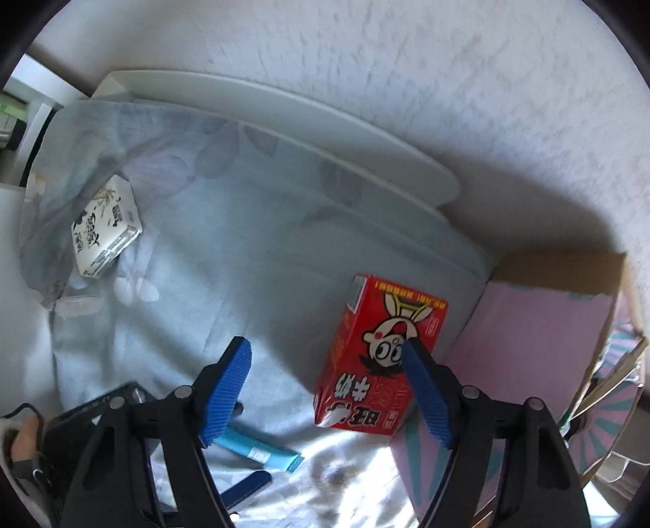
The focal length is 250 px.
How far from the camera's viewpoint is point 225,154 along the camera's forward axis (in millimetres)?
141

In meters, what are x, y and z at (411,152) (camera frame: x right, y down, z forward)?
(0.043, -0.061, 0.107)

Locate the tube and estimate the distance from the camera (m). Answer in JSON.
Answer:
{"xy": [260, 449], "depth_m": 0.139}

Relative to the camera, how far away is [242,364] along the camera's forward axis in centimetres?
10.1

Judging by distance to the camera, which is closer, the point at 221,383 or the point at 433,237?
the point at 221,383

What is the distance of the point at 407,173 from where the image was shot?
0.13 m

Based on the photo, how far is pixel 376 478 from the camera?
0.504 feet

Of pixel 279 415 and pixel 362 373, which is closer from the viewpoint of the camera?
pixel 362 373

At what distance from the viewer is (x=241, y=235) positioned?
0.15 metres

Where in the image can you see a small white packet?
(104, 226)

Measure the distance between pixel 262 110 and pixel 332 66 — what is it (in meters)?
0.05

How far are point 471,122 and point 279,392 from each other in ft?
0.59

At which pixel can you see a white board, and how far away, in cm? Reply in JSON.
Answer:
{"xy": [284, 118], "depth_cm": 11.1}

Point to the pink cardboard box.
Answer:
(528,337)

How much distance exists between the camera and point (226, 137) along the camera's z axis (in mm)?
139

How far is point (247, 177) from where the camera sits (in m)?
0.14

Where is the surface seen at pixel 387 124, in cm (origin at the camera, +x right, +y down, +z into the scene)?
(2.8, -6.8, 9.6)

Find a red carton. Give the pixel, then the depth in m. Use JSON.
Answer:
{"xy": [382, 360], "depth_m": 0.101}

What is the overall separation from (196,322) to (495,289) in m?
0.20

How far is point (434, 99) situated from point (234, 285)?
144 mm

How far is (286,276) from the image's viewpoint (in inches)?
5.80

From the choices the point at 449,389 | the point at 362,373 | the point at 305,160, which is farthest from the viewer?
the point at 305,160
